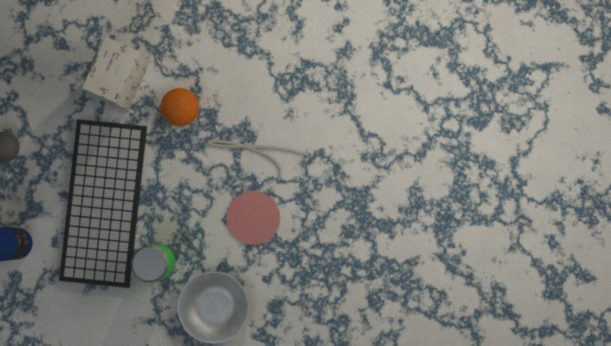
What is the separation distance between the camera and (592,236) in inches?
89.88

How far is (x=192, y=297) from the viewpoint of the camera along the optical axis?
2269 mm

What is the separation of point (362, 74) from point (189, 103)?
1.078 ft

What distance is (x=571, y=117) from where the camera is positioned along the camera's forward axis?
229.3cm

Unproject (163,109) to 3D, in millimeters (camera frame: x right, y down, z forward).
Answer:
(-259, -115, 2241)

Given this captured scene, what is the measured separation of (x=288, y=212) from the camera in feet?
7.50

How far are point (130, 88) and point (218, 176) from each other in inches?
9.23

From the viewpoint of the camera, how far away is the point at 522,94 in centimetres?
229.5

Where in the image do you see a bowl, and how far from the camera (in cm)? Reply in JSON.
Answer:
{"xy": [213, 307], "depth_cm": 227.3}

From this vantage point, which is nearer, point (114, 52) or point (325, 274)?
point (114, 52)

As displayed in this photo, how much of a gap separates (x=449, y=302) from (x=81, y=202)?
0.71 meters

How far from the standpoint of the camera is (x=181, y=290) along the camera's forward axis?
2.28 m

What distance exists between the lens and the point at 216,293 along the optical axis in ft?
7.46

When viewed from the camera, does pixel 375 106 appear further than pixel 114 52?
Yes

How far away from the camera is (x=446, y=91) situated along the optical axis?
2295mm

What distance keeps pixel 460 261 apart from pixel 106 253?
653mm

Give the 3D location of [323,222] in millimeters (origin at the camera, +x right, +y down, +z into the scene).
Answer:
(34, 92, 2284)

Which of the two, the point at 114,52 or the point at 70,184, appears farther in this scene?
the point at 70,184
